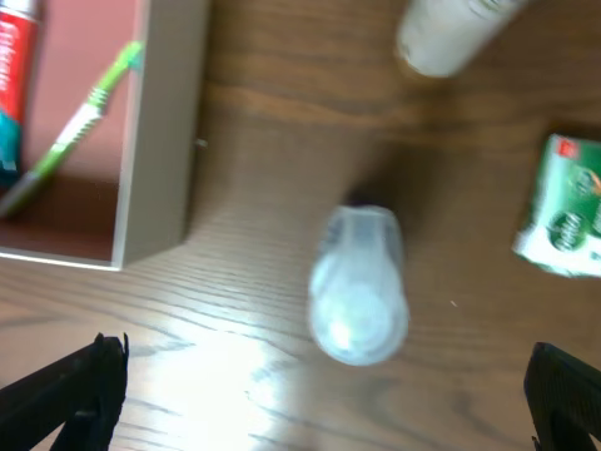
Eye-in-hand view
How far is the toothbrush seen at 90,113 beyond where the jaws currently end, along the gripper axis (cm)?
The toothbrush seen at 90,113: 23.8 centimetres.
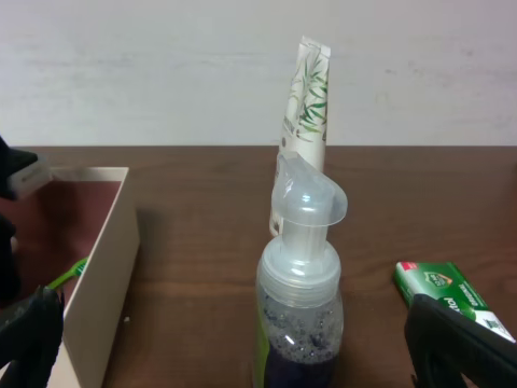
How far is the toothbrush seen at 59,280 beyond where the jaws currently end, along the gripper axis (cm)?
The toothbrush seen at 59,280: 19.0 centimetres.
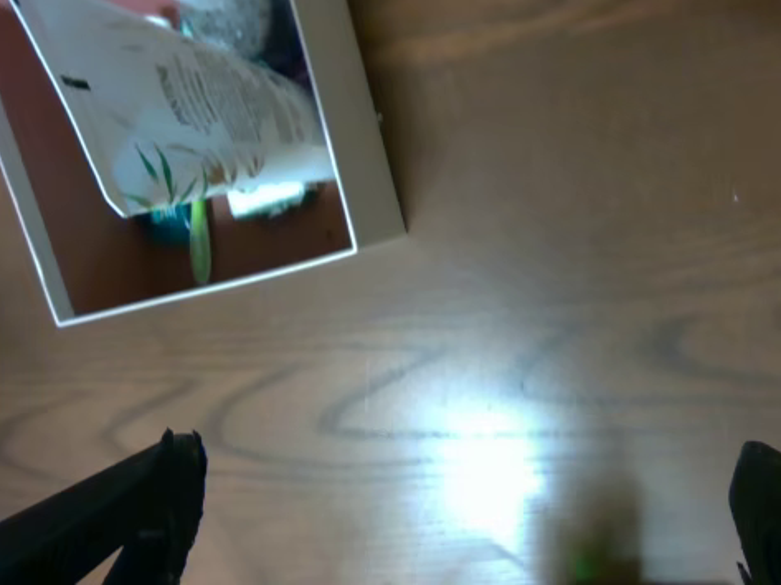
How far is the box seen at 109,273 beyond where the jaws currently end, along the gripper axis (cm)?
The box seen at 109,273: 24.5 centimetres.
